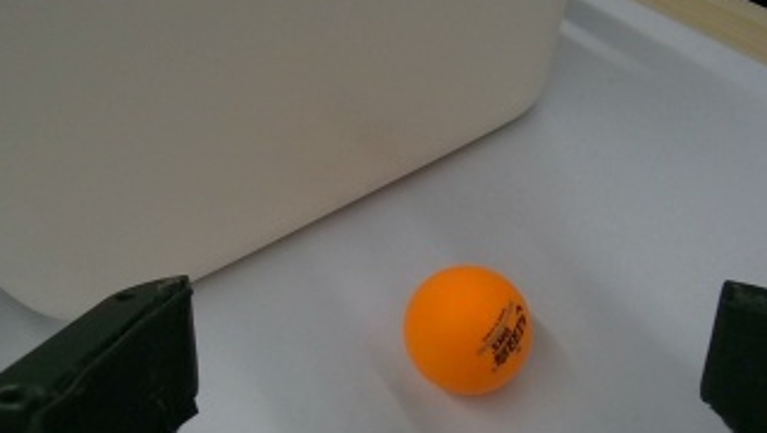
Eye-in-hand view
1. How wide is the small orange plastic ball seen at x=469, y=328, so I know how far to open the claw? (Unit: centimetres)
3.8
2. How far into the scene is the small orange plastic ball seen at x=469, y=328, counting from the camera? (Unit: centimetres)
14.8
